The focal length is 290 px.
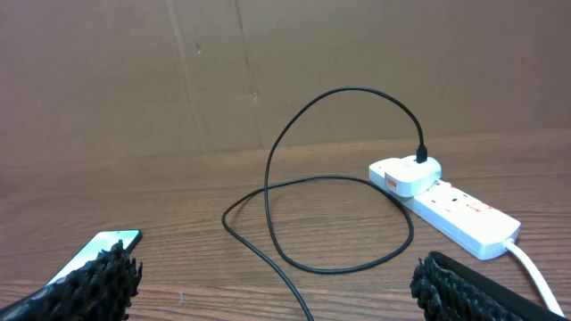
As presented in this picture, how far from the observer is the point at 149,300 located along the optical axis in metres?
0.318

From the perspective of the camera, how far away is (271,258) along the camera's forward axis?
350 millimetres

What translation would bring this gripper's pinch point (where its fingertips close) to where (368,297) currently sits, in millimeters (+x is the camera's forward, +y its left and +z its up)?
(188, -84, -101)

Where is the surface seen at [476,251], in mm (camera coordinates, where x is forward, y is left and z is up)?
(301, -204, -98)

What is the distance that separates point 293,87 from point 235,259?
0.370 meters

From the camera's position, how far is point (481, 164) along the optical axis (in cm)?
46.5

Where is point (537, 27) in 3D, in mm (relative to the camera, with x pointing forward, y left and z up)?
(489, -434, 225)

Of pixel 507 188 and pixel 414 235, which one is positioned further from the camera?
pixel 507 188

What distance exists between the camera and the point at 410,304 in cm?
27.0

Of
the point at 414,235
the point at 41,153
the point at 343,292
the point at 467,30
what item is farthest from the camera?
the point at 41,153

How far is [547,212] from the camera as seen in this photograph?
1.144 ft

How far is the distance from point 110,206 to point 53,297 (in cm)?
52.7

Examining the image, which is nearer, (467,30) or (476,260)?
(476,260)

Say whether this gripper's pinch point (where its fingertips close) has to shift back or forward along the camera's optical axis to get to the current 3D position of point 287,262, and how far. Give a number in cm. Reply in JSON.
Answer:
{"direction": "forward", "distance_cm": 24.5}

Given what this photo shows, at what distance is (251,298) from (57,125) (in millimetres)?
718

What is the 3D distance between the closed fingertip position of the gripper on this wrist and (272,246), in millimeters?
284

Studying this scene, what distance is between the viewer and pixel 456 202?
1.147ft

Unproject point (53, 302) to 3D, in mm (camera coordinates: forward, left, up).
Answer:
(64, 51, -32)

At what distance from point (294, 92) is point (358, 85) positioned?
5.02 inches

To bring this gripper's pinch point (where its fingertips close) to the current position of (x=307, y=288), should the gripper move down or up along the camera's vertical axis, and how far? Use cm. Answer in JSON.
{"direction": "down", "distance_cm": 10.1}

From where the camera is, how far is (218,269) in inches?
13.59

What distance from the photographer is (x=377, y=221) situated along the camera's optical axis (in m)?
0.380

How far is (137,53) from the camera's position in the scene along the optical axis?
615 millimetres

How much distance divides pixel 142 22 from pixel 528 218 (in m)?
0.722

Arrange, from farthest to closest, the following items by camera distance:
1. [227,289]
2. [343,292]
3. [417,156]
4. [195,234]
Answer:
[195,234] > [417,156] > [227,289] > [343,292]

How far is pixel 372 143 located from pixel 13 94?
0.861 metres

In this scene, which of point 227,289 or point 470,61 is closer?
point 227,289
